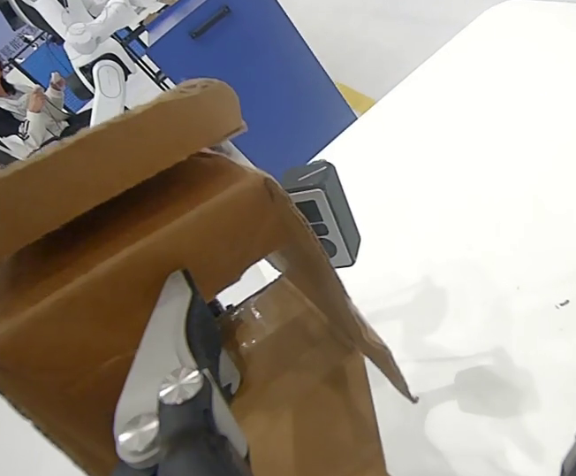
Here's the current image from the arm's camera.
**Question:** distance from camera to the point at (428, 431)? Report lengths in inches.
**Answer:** It's roughly 12.6 in from the lens.

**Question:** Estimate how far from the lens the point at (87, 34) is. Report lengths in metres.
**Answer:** 1.968 m from the camera.

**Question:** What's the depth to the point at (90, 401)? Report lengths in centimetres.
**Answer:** It's roughly 12.5 cm from the lens.

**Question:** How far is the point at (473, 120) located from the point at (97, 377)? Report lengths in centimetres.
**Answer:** Estimated: 52.1 cm.

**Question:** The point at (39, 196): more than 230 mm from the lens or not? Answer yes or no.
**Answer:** no

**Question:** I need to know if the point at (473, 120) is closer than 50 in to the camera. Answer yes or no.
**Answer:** yes

